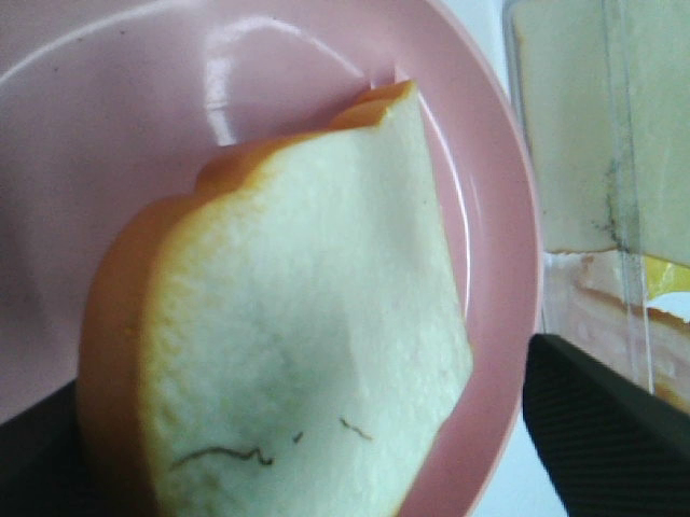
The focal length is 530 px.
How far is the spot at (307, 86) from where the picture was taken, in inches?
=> about 6.5 in
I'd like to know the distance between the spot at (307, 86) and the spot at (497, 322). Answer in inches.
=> about 4.6 in
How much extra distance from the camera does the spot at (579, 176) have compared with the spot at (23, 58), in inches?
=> about 3.7 in
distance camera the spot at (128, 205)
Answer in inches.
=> about 5.5 in
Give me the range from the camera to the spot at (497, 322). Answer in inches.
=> about 8.2 in
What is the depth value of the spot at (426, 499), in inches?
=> about 7.6 in
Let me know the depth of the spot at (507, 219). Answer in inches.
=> about 7.9 in
